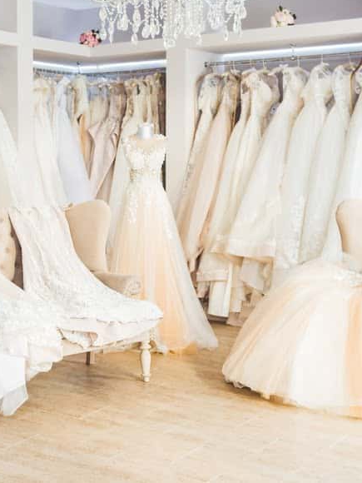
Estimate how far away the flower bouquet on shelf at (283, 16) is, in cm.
634.4
